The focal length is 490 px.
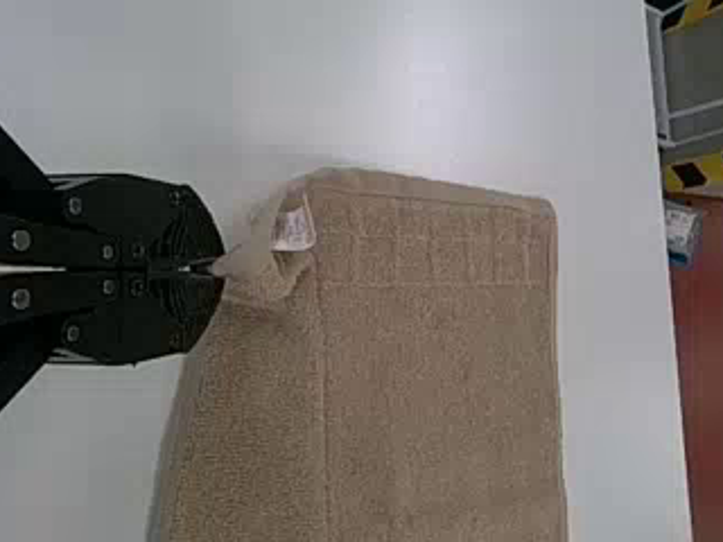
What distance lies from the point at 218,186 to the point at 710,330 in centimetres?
249.2

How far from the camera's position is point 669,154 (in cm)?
188.2

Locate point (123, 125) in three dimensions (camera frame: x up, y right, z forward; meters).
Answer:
(0.071, -0.115, 0.241)

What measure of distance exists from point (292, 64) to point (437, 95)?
0.106 metres

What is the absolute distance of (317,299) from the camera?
0.909 ft

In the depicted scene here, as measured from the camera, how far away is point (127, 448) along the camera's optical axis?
0.234 meters

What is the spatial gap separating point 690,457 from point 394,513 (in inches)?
88.28

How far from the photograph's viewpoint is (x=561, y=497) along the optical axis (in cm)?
36.8

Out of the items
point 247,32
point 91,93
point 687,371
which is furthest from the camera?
point 687,371

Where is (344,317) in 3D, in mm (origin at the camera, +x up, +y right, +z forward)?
(-27, -9, 286)

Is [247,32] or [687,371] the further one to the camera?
[687,371]

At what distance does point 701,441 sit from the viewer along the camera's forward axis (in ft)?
6.615

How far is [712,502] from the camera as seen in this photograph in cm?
203.9

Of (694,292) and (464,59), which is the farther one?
(694,292)

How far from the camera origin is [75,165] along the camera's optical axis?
230 millimetres

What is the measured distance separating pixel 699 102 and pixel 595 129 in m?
1.823

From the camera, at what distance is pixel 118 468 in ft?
0.758

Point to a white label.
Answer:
(294, 229)
